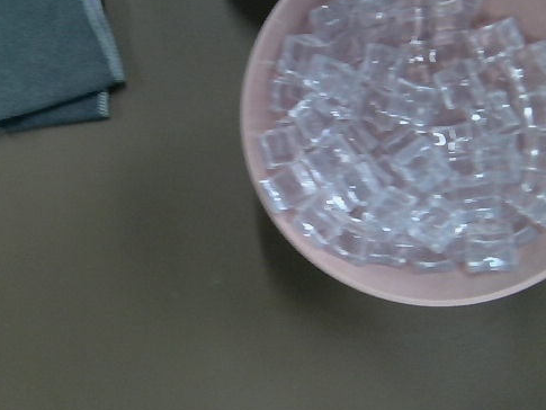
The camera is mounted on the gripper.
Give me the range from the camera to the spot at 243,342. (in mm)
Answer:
392 mm
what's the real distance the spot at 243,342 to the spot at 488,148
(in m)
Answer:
0.217 m
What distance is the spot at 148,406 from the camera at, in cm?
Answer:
40.3 cm
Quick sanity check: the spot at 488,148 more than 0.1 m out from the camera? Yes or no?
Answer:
yes
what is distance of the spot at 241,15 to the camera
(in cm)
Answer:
37.6 cm
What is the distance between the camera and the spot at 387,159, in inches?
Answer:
12.4 in
